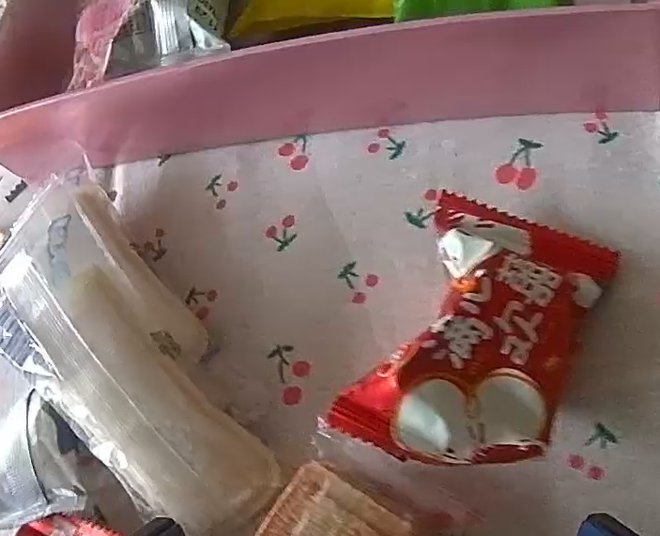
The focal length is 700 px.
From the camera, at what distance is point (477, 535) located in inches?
6.28

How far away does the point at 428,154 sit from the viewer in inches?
8.33

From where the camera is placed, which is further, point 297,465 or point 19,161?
point 19,161

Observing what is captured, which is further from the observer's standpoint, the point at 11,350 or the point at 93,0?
the point at 93,0

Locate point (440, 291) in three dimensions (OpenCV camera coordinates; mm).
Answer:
(30, 6, 191)

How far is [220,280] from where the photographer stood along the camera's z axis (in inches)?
8.67

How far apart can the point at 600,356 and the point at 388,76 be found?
9.8 centimetres

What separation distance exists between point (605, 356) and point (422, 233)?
63mm

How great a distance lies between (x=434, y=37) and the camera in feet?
0.586

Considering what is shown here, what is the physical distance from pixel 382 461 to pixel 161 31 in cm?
15.4

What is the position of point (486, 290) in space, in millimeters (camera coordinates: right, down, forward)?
(35, 5, 156)

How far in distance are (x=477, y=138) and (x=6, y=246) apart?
0.481 ft

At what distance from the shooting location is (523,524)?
0.514 feet

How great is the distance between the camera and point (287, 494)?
164mm

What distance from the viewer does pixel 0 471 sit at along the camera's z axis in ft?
0.647

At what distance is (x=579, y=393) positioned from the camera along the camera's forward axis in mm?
165

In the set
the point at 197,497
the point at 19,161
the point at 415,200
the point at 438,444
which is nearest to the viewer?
the point at 438,444

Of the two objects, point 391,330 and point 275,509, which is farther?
point 391,330

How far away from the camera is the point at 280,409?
19.4cm

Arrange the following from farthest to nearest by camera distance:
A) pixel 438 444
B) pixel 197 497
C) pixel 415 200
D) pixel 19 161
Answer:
pixel 19 161 > pixel 415 200 > pixel 197 497 > pixel 438 444

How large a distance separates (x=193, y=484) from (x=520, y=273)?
9.8 centimetres

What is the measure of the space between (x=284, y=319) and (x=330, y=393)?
0.091ft

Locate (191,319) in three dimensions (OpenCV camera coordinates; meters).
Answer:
(-0.041, 0.015, 0.204)
